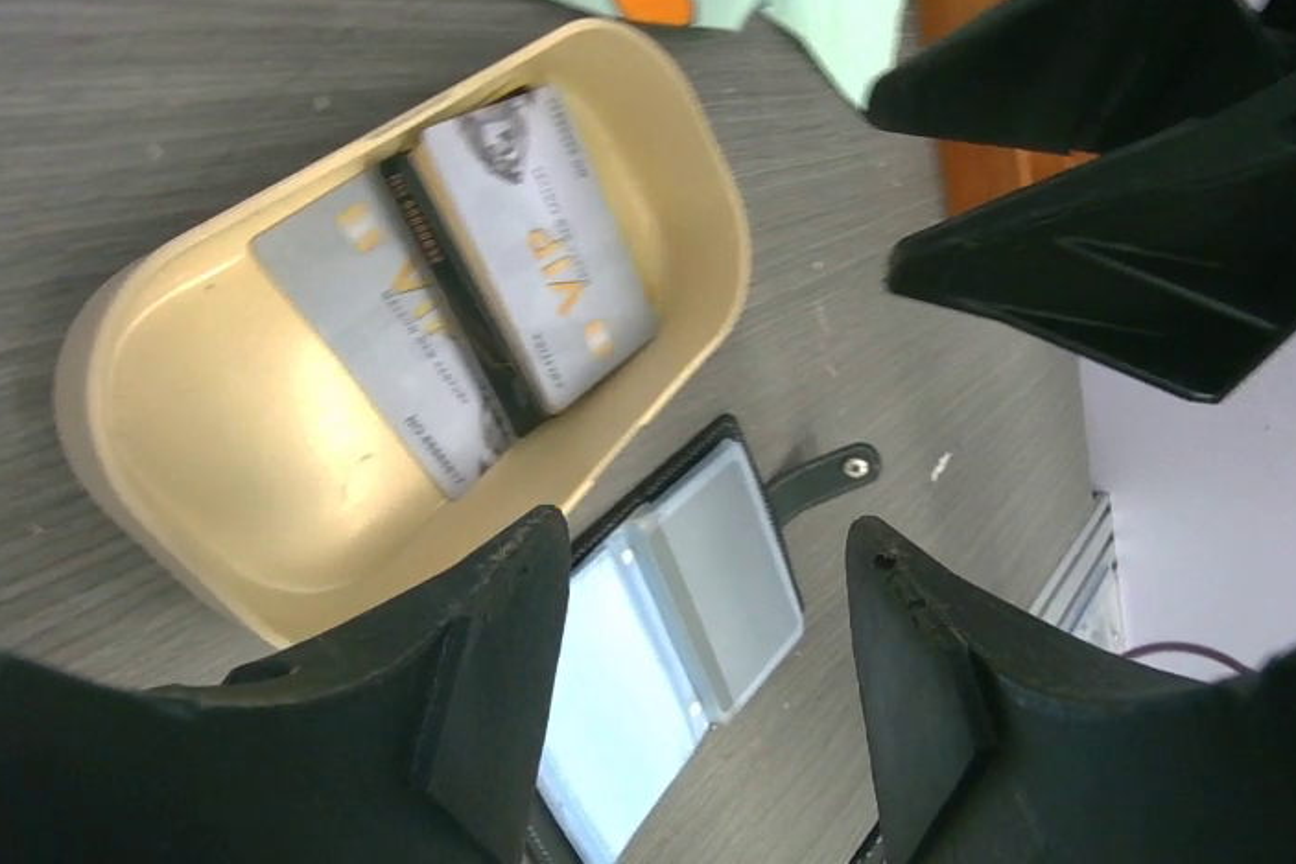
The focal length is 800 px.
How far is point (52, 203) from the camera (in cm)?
16.3
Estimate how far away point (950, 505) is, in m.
0.486
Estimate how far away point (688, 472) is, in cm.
29.8
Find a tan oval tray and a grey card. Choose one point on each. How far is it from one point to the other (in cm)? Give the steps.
Tan oval tray: at (236, 454), depth ~ 18.7 cm
Grey card: at (340, 256), depth ~ 20.2 cm
Difference in the image plane ~ 5.3 cm
Depth difference = 20.2 - 18.7 = 1.5 cm
Straight-line distance = sqrt(difference in the image plane**2 + depth difference**2) = sqrt(5.3**2 + 1.5**2) = 5.5 cm
